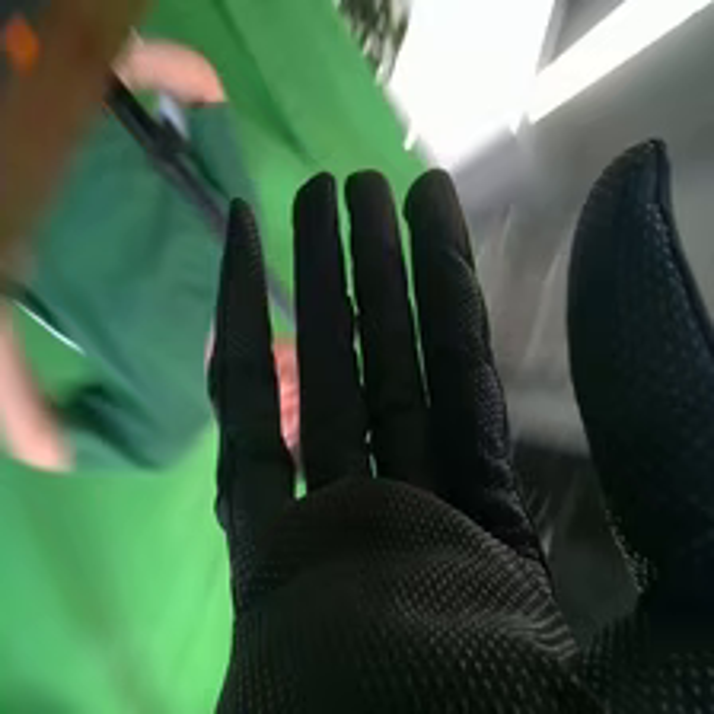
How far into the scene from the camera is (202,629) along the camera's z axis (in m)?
1.384

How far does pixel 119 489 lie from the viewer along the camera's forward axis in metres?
1.250

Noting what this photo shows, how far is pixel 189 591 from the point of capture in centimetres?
136.4

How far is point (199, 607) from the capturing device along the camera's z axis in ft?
4.532

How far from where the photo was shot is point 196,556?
4.532 ft
